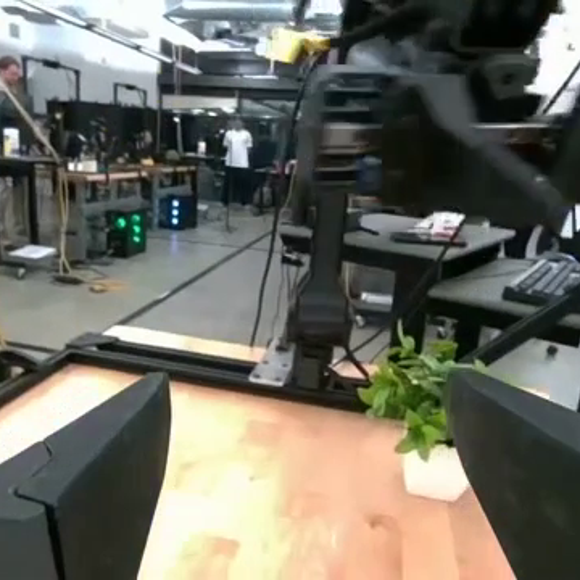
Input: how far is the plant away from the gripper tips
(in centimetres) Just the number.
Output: 43.4
